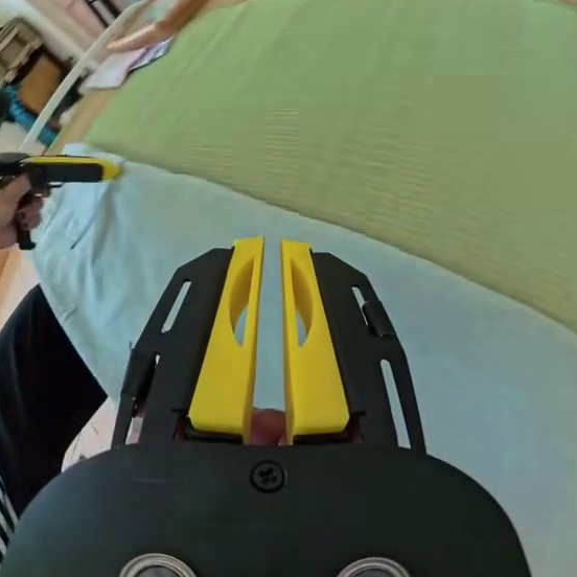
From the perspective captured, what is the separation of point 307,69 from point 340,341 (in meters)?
0.405

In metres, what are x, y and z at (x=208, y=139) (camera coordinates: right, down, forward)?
(-0.114, -0.212, 0.372)

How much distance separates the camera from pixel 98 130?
0.556 m

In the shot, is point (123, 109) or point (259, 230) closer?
point (259, 230)

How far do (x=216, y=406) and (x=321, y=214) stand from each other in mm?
243

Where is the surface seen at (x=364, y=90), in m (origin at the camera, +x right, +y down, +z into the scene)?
(0.096, -0.233, 0.293)

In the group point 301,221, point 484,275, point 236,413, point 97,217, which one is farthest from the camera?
point 97,217

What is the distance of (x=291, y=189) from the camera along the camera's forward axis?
11.79 inches

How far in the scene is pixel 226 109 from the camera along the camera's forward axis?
1.228ft

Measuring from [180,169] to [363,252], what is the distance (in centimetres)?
29.0

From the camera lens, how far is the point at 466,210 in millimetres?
230

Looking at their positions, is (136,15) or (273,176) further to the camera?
(136,15)

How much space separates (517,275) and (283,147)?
0.909 ft

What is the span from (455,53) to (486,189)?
8.00 inches

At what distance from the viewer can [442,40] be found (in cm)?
26.5

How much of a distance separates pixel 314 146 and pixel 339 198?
76mm

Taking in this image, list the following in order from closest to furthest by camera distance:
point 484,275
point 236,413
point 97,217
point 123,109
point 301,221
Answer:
point 236,413 → point 484,275 → point 301,221 → point 97,217 → point 123,109

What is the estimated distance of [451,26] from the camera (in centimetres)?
26.3

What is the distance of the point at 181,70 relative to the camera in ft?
1.539

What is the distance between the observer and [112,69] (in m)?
0.626

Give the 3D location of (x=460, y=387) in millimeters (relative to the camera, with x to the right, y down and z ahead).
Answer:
(131, 78, 198)

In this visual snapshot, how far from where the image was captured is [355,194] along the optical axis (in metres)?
0.273
